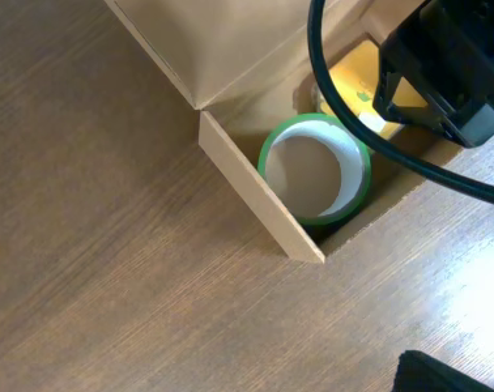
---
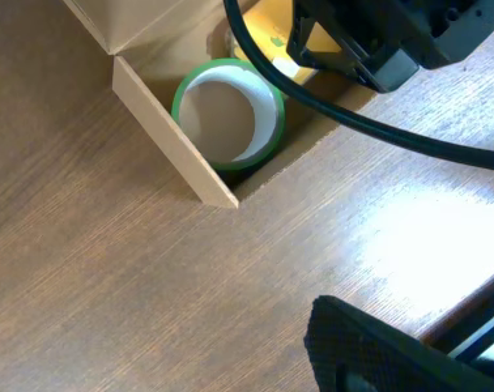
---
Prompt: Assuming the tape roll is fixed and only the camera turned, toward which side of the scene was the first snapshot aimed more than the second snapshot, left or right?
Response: Left

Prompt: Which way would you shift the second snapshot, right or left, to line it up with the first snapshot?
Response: Right

